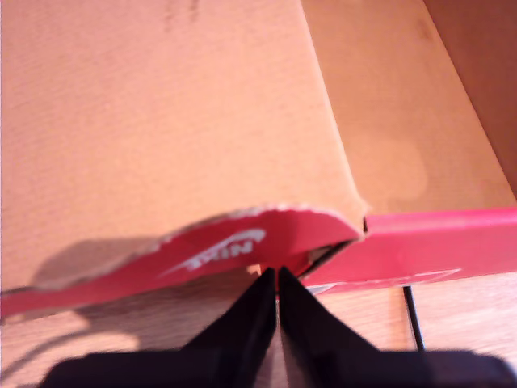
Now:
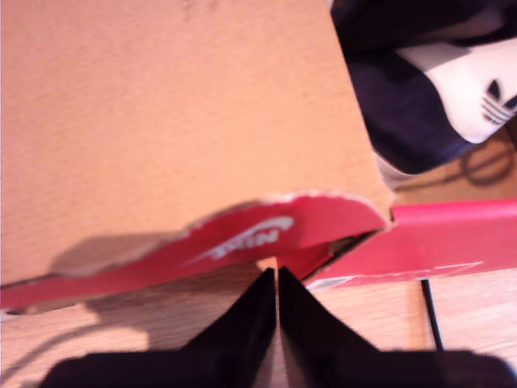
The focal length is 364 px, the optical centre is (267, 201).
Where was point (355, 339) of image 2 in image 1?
on the gripper
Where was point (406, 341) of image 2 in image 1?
[390, 346]
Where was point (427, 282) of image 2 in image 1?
[409, 288]
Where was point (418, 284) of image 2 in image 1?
[400, 291]
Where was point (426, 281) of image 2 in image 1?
[408, 287]
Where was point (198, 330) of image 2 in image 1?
[182, 338]
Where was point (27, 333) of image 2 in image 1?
[9, 342]
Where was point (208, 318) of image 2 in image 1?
[193, 325]
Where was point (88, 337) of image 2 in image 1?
[71, 346]
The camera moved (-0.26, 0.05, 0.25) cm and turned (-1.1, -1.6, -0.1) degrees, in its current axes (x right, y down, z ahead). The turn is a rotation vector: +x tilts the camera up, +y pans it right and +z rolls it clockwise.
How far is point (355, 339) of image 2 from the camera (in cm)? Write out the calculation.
Match in image 1: it moves with the camera, so can't triangulate
Depth ≈ 8.2 cm
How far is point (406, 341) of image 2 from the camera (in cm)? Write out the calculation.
Match in image 1: (390, 346)
Lens distortion: small
With the camera's turn undone = (390, 346) rotated by (1.1, 1.6, 0.1) degrees = (400, 340)
Parallax in x = 400 - 406 = -6 px, too small to triangulate
Depth ≈ 20.9 cm
